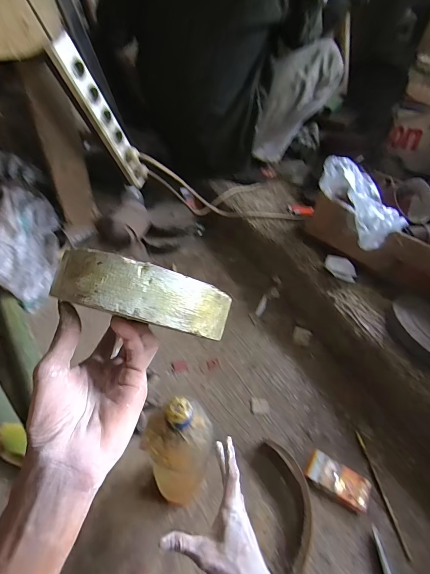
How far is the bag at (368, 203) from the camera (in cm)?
75.6
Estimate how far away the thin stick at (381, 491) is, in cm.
59.2
